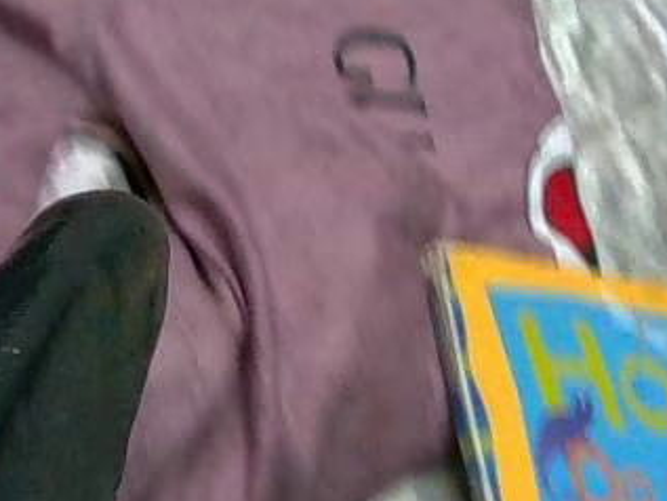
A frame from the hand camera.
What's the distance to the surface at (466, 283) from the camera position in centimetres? 32.5 cm
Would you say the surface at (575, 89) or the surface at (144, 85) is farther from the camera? the surface at (575, 89)
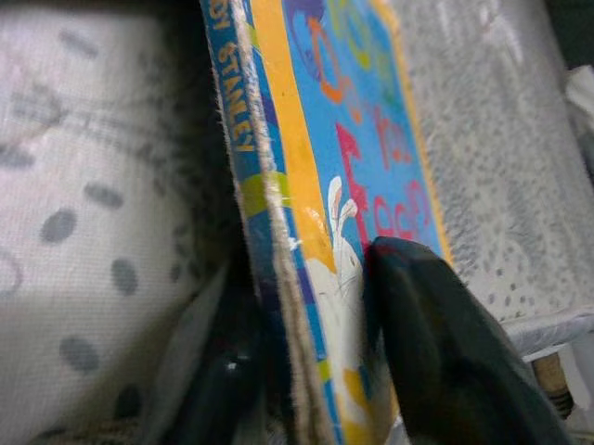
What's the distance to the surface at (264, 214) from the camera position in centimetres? 6.8 cm
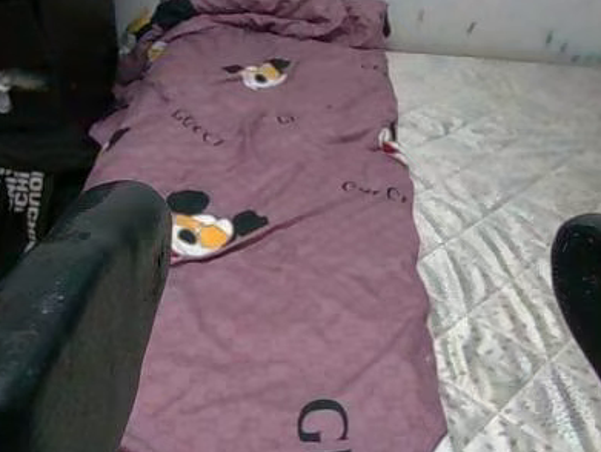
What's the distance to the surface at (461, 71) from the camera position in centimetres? 131.6 cm
